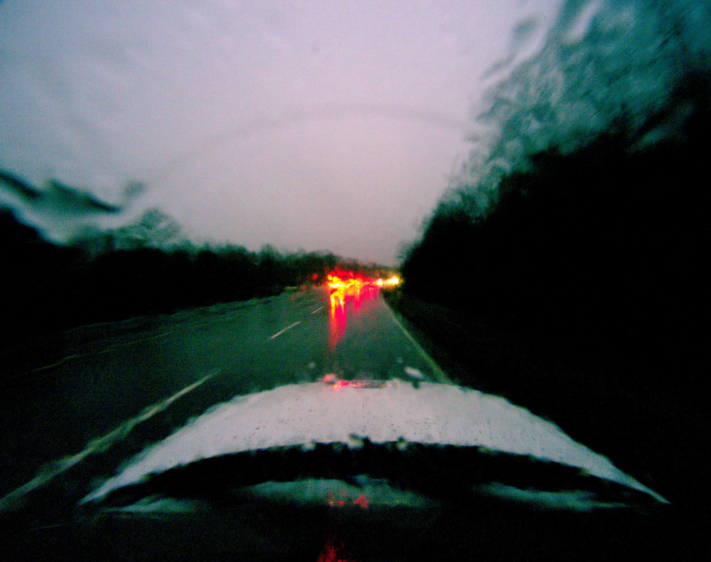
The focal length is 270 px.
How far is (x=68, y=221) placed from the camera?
17441 millimetres

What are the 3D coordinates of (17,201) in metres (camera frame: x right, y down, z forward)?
(-20.17, -4.56, 15.66)

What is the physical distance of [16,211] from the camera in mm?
14212

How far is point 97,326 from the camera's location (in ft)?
32.4

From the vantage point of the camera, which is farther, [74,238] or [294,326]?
[74,238]

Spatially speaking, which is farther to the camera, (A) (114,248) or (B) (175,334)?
(A) (114,248)

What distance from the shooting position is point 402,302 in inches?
717

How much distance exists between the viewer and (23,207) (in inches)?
632

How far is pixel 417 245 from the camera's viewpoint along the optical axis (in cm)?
3316

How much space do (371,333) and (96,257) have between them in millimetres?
30698

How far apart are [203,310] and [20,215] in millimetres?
10253

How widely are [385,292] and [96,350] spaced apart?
30028mm

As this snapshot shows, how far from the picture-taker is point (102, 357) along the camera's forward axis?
226 inches

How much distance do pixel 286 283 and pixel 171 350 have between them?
97.9 ft

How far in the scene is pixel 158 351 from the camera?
6.15 metres

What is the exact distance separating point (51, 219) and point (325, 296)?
60.1 m

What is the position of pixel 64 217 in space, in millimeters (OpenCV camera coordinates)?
(-19376, -3997, 17433)

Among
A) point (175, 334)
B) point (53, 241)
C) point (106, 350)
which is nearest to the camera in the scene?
point (106, 350)

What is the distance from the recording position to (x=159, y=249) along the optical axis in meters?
28.3

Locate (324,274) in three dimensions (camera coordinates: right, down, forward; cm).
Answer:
(-1025, -130, 7518)

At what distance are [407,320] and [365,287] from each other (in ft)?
118

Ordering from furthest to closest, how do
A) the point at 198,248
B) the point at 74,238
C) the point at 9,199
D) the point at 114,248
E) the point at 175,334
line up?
the point at 198,248 > the point at 114,248 > the point at 74,238 > the point at 9,199 > the point at 175,334

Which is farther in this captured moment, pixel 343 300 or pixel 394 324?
pixel 343 300
